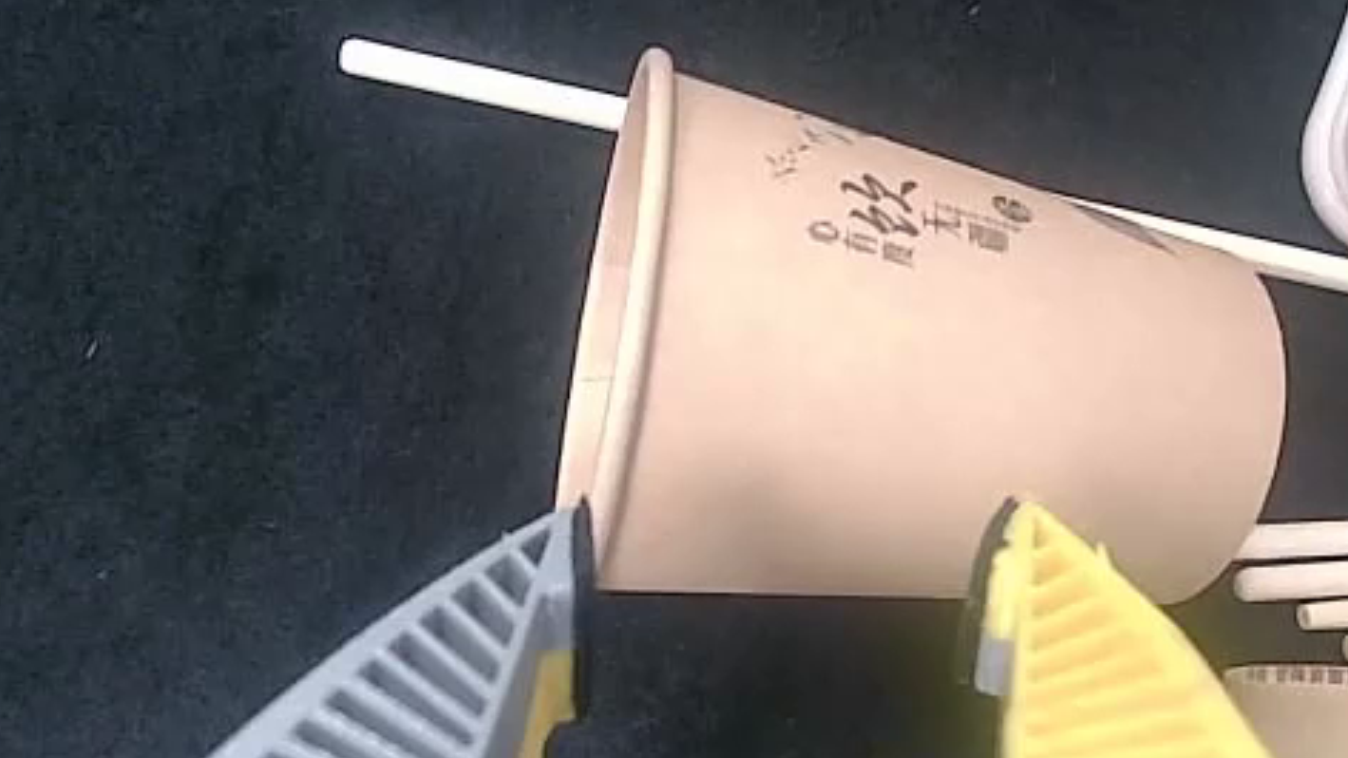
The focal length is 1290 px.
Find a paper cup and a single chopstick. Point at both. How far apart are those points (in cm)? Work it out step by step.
Paper cup: at (924, 391), depth ≈ 15.3 cm
Single chopstick: at (454, 78), depth ≈ 22.5 cm
Difference across the image ≈ 8.8 cm
Depth difference = 22.5 - 15.3 = 7.2 cm
Distance = sqrt(difference across the image^2 + depth difference^2) = sqrt(8.8^2 + 7.2^2) = 11.4 cm
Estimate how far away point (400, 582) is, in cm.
21.2
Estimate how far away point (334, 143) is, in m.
0.225
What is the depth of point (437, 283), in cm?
22.1
